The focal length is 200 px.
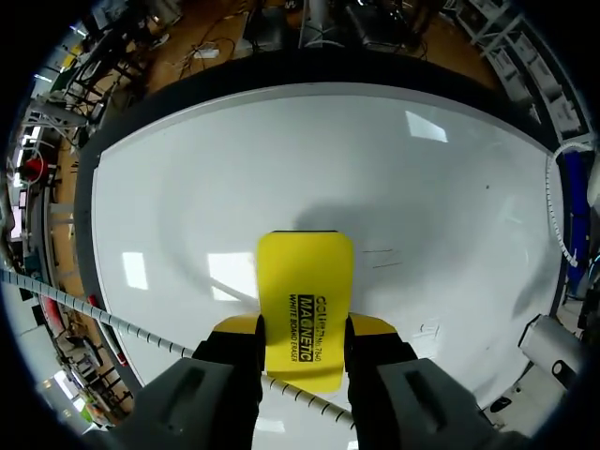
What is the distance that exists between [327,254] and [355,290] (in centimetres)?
7.9

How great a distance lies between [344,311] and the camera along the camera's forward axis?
90 millimetres

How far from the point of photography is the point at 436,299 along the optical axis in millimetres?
148

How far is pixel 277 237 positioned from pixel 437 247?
0.141 meters

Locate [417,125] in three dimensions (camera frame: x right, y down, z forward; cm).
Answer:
(10.3, -9.5, 14.0)

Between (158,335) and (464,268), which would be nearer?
(464,268)

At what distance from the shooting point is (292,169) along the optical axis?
14.9cm

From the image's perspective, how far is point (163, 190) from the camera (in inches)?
6.13

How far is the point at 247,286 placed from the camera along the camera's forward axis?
0.510 ft

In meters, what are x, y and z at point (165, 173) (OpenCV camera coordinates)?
(-0.138, -0.055, 0.155)

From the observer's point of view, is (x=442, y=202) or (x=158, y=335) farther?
(x=158, y=335)

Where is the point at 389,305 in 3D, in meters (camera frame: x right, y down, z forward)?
(0.073, 0.065, 0.151)

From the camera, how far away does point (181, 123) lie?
0.151 meters

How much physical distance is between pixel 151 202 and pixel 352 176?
19.5 cm

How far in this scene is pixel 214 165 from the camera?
0.498 feet

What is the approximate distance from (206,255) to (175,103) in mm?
173

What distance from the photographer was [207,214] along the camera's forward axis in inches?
6.07

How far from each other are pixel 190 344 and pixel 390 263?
0.717 feet

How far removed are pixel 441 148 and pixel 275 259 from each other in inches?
6.82

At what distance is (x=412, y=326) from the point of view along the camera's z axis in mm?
151
